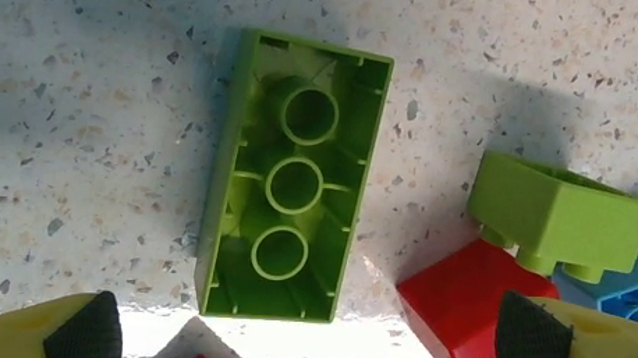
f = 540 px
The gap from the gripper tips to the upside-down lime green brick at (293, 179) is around 39 millimeters.
